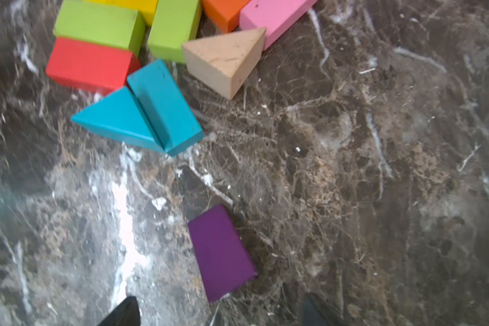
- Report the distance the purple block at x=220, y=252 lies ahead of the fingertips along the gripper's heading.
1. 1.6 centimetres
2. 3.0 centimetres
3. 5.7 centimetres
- 2
